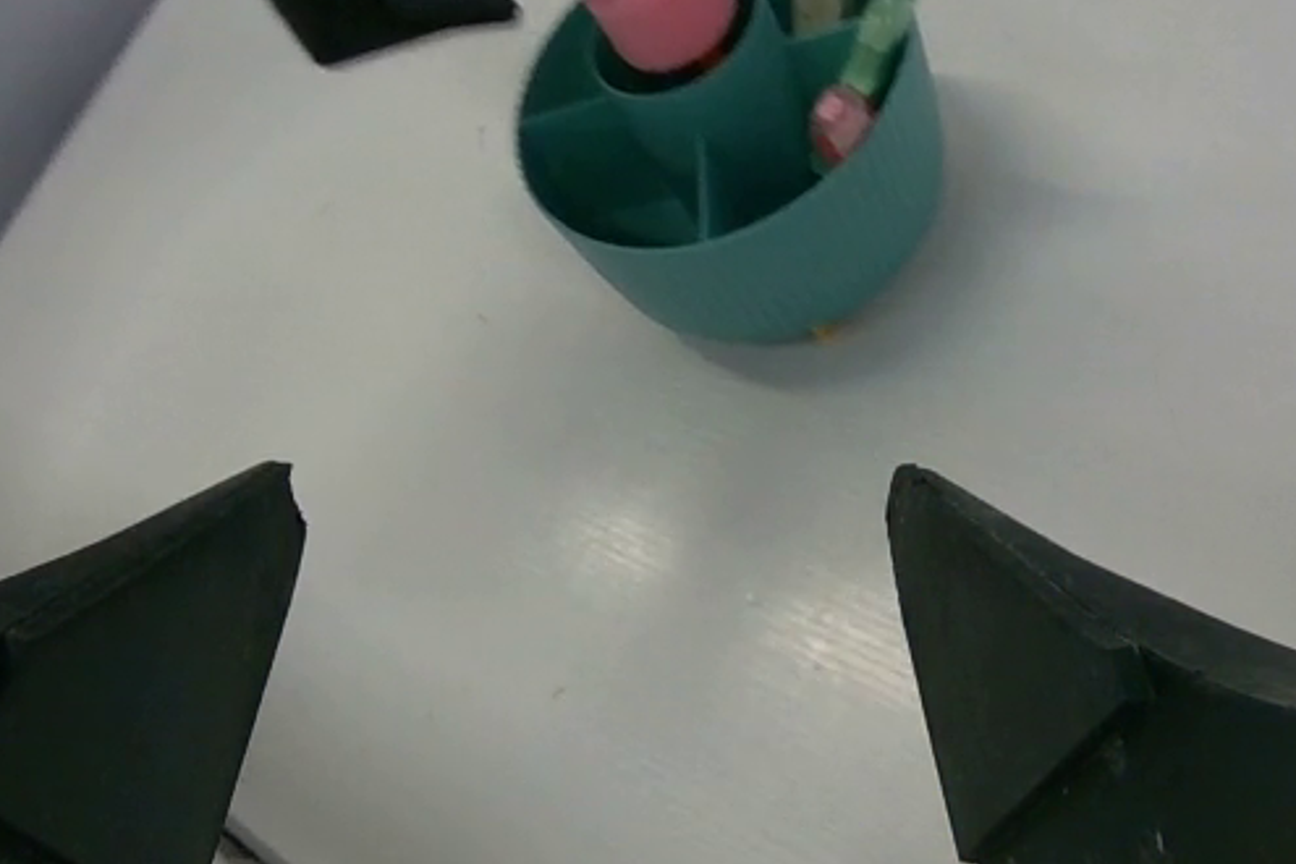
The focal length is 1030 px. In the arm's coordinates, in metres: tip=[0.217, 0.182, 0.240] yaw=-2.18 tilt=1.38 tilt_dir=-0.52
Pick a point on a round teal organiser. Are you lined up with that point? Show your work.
Round teal organiser: pixel (773, 250)
Spot straight below the gripper: (926, 719)
Gap right in the picture ≈ -0.014 m
Gap up in the picture ≈ 0.132 m
Picture right, in the arm's axes = (cos(yaw), sin(yaw)) = (cos(-2.18), sin(-2.18)) = (-0.572, -0.820)
Picture up, in the arm's axes = (-sin(yaw), cos(yaw)) = (0.820, -0.572)
Move = gap right · picture right + gap up · picture up = -0.014 · (-0.572, -0.820) + 0.132 · (0.820, -0.572) = (0.116, -0.064) m
New position = tip + move = (0.217, 0.182) + (0.116, -0.064) = (0.333, 0.118) m
Distance to move = √(0.116² + (-0.064)²) = 0.132 m
Lined up (within 0.02 m)? 0.132 ≥ 0.02, so no
